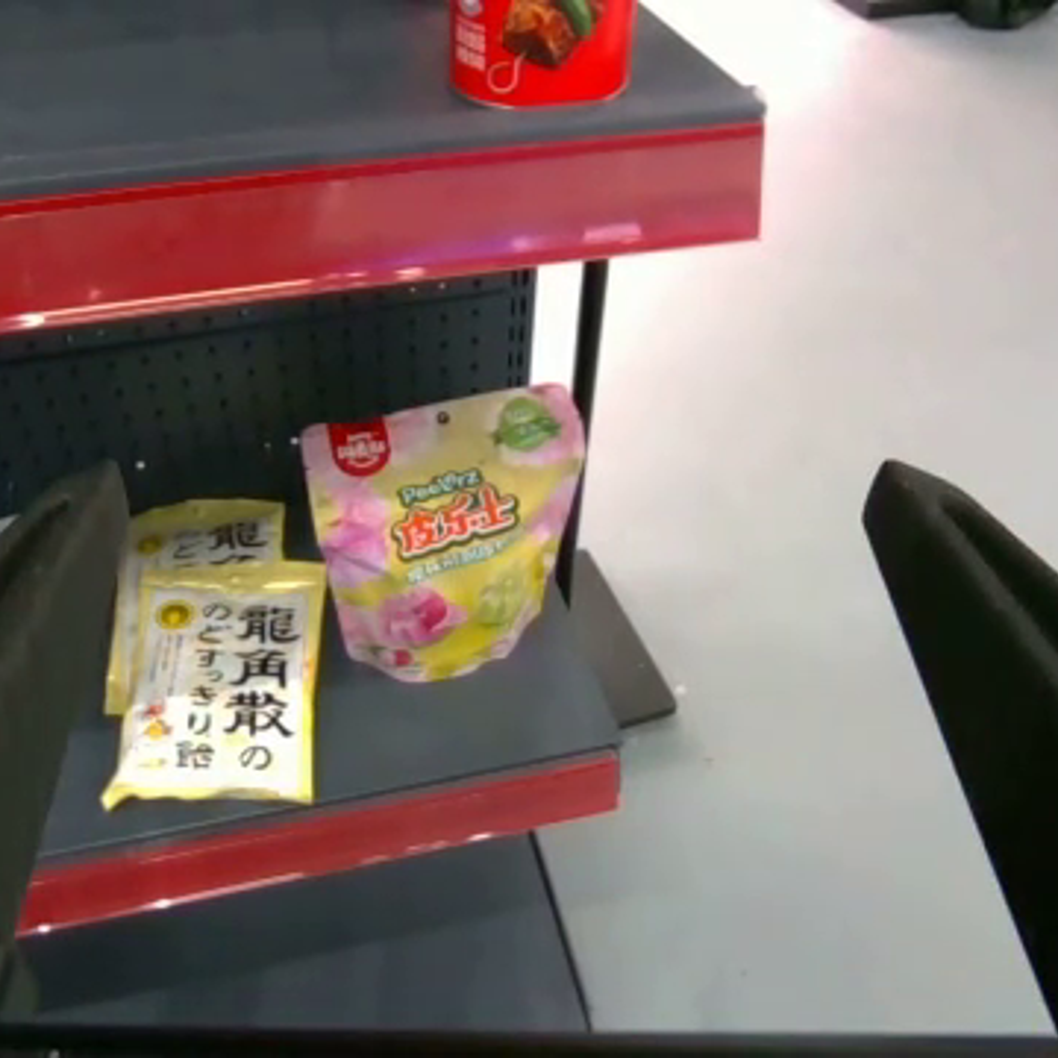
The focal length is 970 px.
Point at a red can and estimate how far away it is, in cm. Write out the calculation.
Location: (542, 48)
Edge pixels: (454, 52), (630, 52)
Size in pixels = 630 - 454 = 176 px
Real size ≈ 6.1 cm
Depth = focal length · real size / size in pixels = 970 · 6.1 / 176 = 33.6 cm
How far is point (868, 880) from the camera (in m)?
1.10
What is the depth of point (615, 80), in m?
0.34
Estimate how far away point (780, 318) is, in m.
1.86
